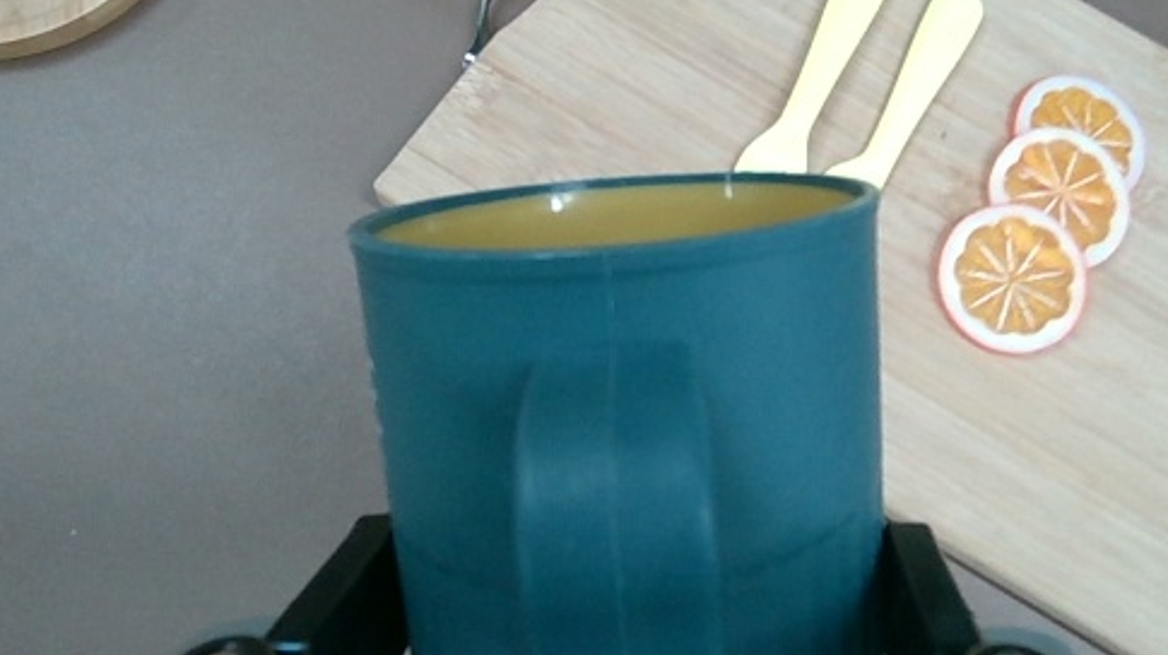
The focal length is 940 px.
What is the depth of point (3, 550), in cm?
29.4
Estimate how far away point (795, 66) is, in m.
0.377
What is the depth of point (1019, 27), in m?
0.398
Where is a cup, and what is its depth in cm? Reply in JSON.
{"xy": [629, 367], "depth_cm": 10.0}
